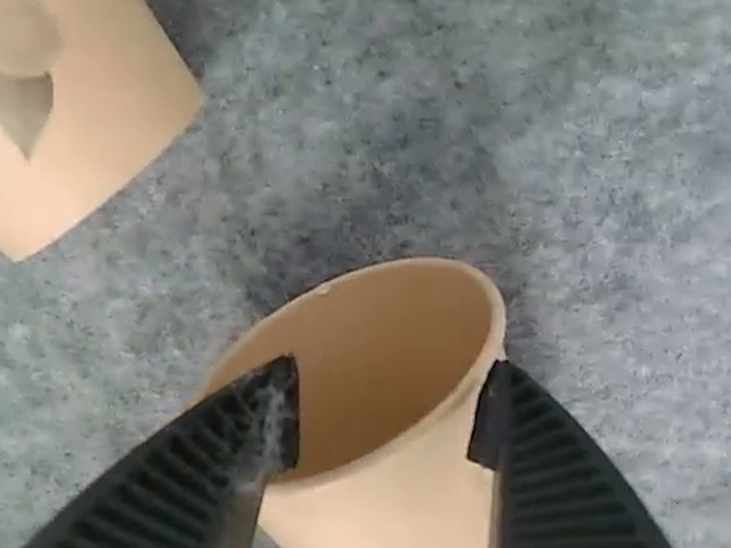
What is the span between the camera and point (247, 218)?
7.10 inches

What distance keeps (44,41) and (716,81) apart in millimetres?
148

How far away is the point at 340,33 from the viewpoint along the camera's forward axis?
0.546ft

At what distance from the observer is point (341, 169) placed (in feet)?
0.580

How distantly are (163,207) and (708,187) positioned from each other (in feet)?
0.449

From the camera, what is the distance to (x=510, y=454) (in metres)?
0.106

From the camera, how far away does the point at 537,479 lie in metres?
0.100

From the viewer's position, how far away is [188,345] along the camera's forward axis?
192 millimetres

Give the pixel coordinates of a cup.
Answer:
[381,346]

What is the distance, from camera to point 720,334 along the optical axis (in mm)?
194

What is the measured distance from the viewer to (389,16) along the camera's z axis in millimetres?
165

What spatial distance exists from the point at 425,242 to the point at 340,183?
0.027 metres

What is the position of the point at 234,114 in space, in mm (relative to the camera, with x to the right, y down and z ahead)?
(-32, -39, 172)

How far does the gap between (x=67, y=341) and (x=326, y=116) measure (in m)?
0.093

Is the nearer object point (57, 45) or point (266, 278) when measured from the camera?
point (57, 45)

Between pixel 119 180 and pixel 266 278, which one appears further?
pixel 266 278

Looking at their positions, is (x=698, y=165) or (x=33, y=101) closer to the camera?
(x=33, y=101)

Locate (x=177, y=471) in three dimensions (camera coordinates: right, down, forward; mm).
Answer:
(-26, 28, 100)
